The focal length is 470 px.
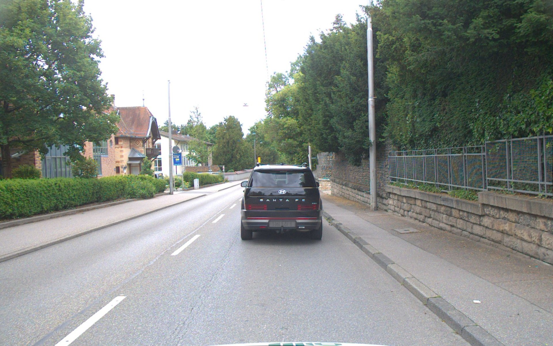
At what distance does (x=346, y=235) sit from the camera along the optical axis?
460 inches

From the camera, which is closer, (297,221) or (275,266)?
(275,266)

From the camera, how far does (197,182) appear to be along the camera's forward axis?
165ft

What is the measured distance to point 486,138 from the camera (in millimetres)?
8562

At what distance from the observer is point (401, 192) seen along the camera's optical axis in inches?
552

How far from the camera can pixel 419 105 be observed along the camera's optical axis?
12040mm

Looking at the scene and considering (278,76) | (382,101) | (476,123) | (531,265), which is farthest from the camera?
(278,76)

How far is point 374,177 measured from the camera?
16.5 meters

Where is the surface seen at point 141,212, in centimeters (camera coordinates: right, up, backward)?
(-622, -182, -2069)

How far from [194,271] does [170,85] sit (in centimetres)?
3304

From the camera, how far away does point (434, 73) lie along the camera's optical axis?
33.4 feet

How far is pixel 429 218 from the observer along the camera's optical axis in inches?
466

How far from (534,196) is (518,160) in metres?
0.79

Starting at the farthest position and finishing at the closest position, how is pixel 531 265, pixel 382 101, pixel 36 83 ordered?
pixel 36 83 → pixel 382 101 → pixel 531 265

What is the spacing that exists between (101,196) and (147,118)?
43.0m

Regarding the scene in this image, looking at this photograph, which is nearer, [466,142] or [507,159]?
[507,159]

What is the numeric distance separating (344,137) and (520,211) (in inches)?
415

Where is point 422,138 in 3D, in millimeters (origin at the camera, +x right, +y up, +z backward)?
(3844, 821, -12655)

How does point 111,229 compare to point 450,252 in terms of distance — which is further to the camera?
point 111,229

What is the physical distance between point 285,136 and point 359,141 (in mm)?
36890

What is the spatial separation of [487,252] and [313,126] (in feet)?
58.4

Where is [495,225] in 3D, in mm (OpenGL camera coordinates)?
(3784, -939, -8216)

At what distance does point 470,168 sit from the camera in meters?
9.40
